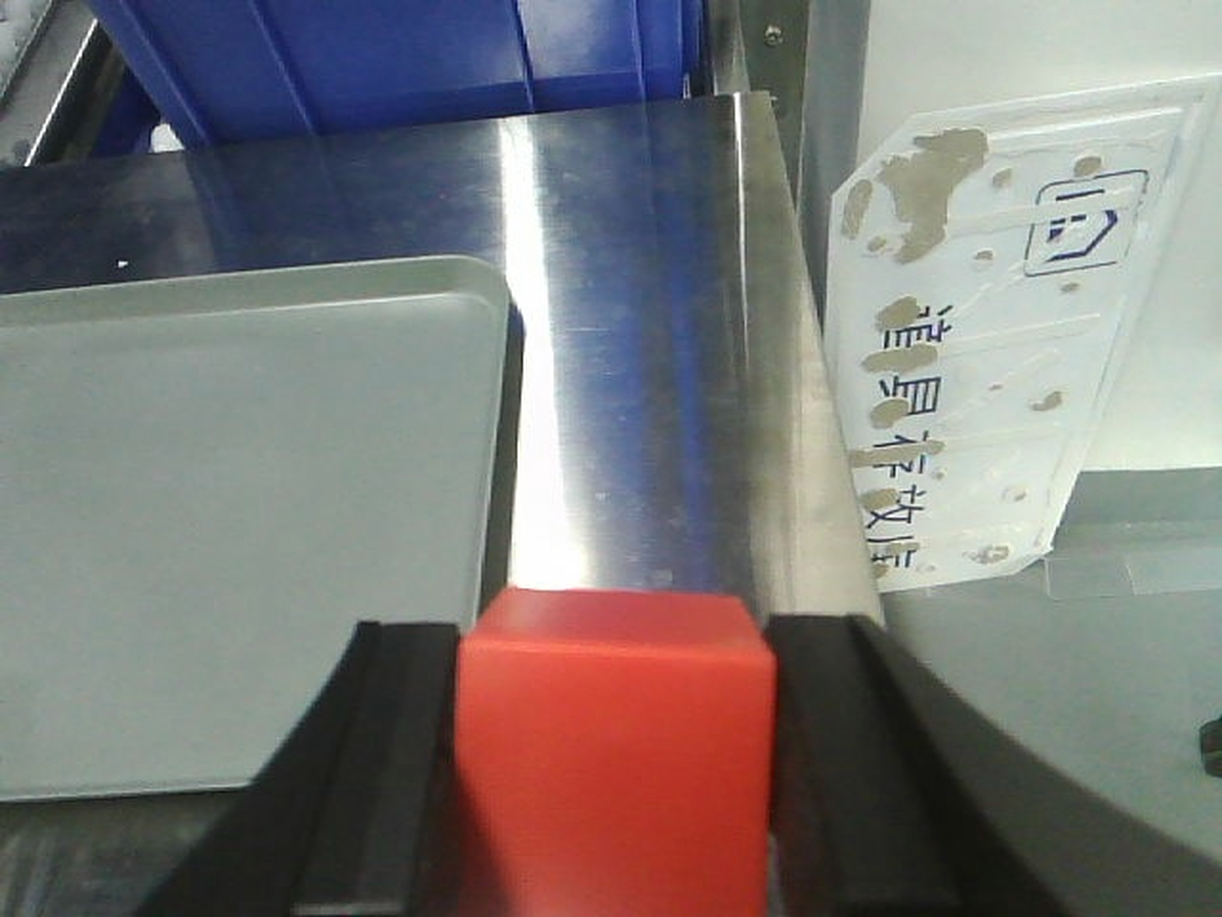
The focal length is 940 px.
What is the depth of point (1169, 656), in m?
1.10
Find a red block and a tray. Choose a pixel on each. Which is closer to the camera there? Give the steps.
Red block: at (615, 767), depth ≈ 9.6 cm
Tray: at (231, 518), depth ≈ 36.4 cm
Depths: 9.6 < 36.4
Closer: red block
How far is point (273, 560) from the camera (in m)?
0.35
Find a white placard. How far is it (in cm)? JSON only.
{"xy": [993, 325], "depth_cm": 91.1}
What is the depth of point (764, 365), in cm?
39.3
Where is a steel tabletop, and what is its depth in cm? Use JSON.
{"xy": [631, 344], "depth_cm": 41.2}
